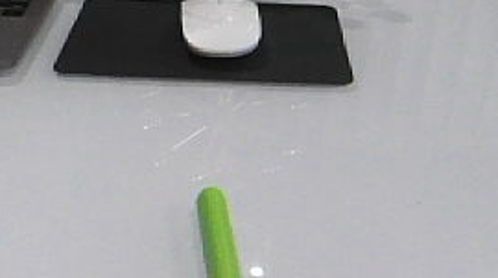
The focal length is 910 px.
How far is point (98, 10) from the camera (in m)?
0.74
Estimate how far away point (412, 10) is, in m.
0.75
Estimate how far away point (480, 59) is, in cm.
65.9
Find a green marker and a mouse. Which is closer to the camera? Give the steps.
Green marker: pixel (222, 258), depth ~ 41.3 cm
Mouse: pixel (222, 24), depth ~ 65.6 cm
Depths: 41.3 < 65.6
Answer: green marker
